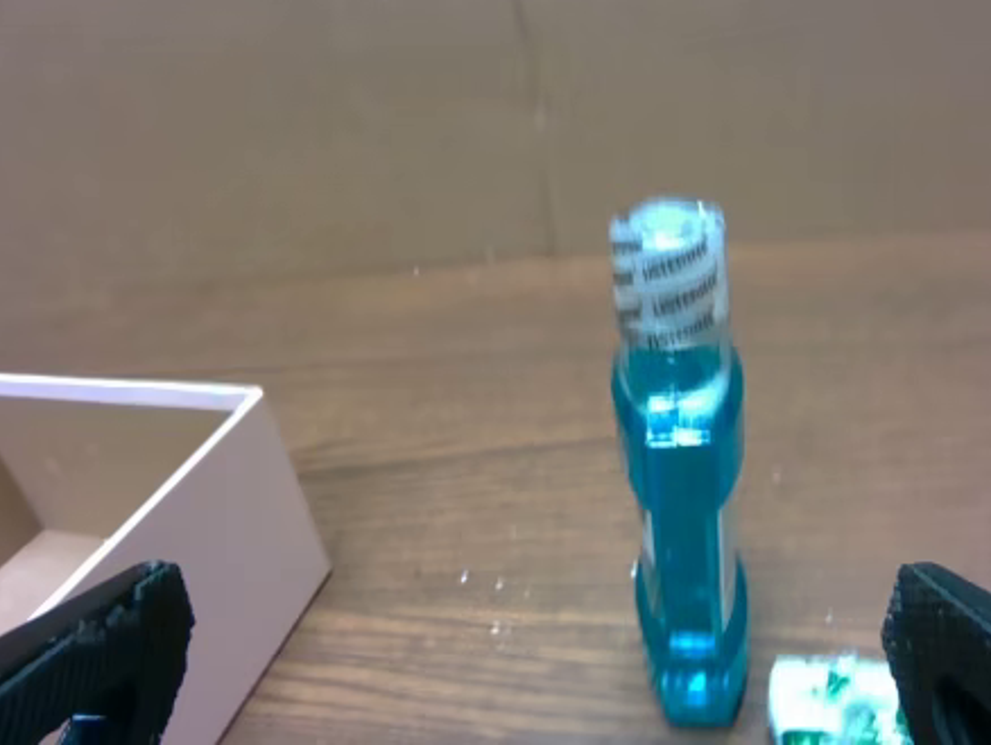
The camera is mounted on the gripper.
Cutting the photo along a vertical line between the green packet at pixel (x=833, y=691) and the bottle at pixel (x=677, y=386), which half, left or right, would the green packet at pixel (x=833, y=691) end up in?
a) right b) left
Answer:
a)
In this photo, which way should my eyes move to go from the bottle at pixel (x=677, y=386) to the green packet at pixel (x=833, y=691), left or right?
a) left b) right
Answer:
b)
